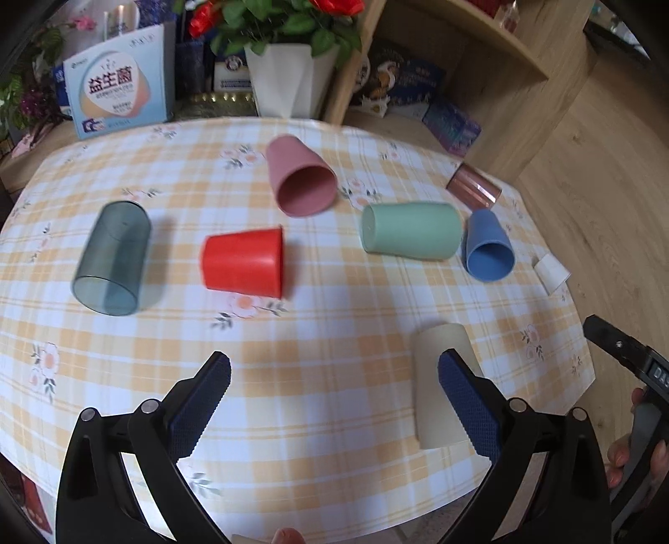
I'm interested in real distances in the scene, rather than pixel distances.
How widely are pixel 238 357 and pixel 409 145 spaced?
0.51m

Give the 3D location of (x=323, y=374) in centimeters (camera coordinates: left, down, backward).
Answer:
(0.8, 8.3, -21.1)

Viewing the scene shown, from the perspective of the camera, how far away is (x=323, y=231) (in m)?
0.29

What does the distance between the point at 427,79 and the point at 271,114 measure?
1.646 feet

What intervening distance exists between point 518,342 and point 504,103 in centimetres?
57.9

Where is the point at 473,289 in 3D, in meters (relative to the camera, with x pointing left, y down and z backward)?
(-0.193, 0.016, -0.314)

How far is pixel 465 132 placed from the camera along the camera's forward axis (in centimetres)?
53.9

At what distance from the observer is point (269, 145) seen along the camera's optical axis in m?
0.30

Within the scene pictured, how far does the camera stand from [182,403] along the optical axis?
0.07 meters

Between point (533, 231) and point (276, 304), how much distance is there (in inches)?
24.63

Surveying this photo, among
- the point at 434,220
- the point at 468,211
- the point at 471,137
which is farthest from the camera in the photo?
the point at 471,137

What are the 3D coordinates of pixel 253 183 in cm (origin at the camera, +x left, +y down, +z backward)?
(10.3, -12.2, -30.8)

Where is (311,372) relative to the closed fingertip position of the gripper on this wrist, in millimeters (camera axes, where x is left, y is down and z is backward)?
(18, 46, -79)

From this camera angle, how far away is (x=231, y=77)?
47.8 cm

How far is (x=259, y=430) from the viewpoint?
0.17m

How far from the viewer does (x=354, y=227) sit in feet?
1.02

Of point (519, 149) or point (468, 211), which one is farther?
point (519, 149)

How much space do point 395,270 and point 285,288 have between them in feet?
0.42

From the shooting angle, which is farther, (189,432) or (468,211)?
(468,211)

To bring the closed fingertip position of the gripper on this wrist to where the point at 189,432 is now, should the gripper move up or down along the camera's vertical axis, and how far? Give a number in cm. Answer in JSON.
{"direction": "down", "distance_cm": 1.8}

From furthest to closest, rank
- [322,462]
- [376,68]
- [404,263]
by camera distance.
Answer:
[376,68], [404,263], [322,462]

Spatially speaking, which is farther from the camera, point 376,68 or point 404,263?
point 376,68

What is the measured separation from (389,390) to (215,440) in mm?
159

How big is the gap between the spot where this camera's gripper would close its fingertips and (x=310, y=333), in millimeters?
101

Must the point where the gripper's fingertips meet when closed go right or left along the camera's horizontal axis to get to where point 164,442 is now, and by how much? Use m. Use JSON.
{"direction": "left", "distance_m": 0.050}

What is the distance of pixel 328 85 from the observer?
1.239 ft

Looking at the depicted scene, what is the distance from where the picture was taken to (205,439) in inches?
6.13
